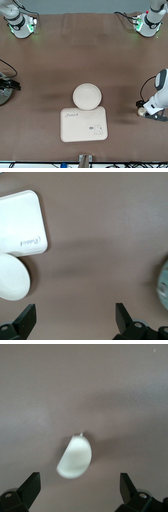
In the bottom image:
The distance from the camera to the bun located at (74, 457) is 19.1 centimeters.
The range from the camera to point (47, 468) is 23.1 centimeters.
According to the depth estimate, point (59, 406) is 22.0 centimeters from the camera.
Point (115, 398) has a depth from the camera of 21.8 centimeters.
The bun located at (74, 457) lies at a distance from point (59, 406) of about 8.5 centimeters.
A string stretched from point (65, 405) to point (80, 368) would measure 6.3 centimeters.
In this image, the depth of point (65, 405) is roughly 22.0 centimeters.
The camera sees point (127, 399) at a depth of 21.8 centimeters.
